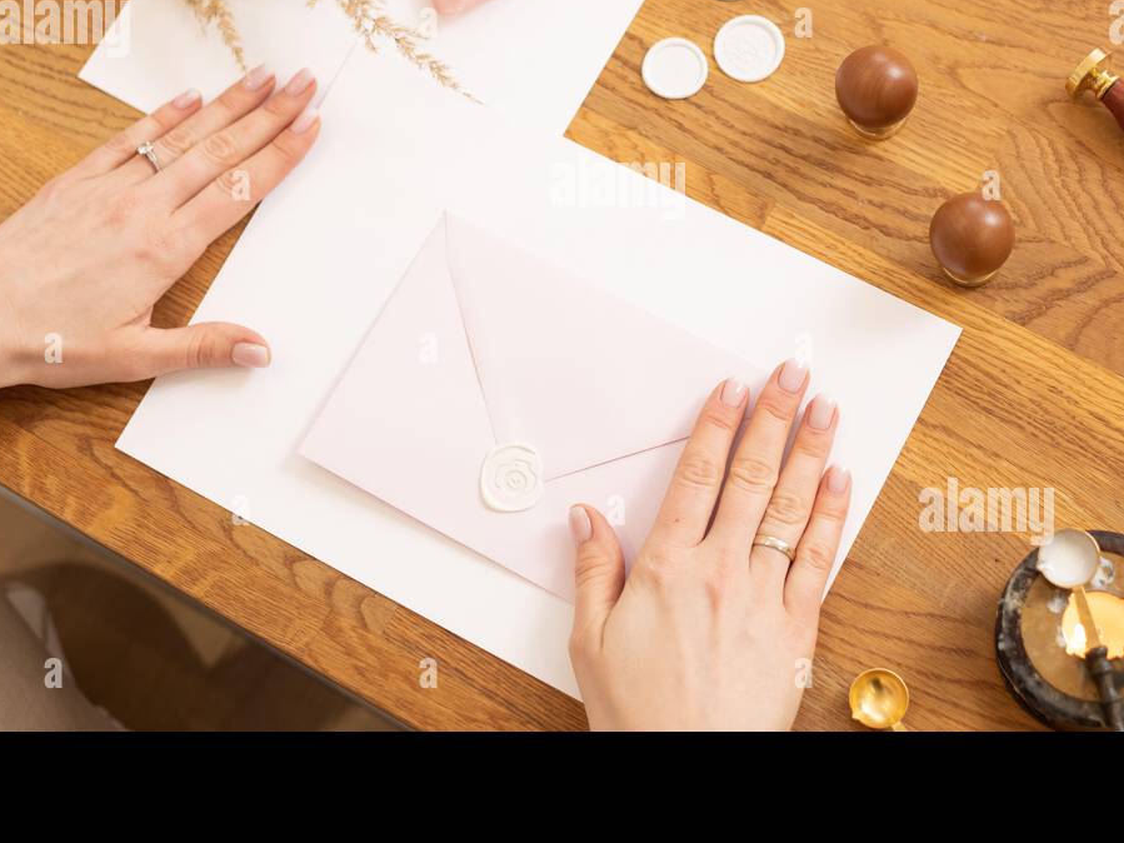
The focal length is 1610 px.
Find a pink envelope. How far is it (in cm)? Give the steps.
Location: (515, 404)
Edges: (336, 388), (757, 388)
Apparent size = 757 − 336 = 421 px
Actual size ≈ 18.1 cm
Distance from the camera = focal length × actual size ÷ apparent size = 1610 × 18.1 ÷ 421 = 69.2 cm
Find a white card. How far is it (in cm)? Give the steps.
Location: (562, 224)
Edges: (158, 379), (952, 328)
Apparent size = √((952 − 158)² + (379 − 328)²) = 796 px
Actual size ≈ 34.9 cm
Distance from the camera = focal length × actual size ÷ apparent size = 1610 × 34.9 ÷ 796 = 70.6 cm
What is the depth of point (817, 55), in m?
0.721
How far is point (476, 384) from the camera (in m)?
0.698
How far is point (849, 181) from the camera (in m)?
0.707
